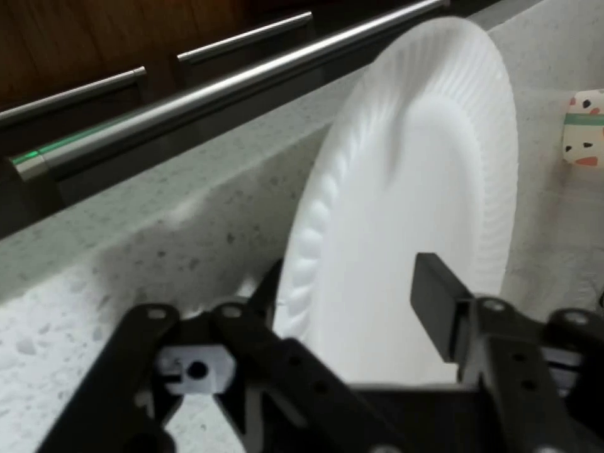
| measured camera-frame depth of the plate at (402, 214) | 21 centimeters |
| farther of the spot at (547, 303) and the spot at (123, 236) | the spot at (547, 303) |
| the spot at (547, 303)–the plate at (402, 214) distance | 34 centimeters |
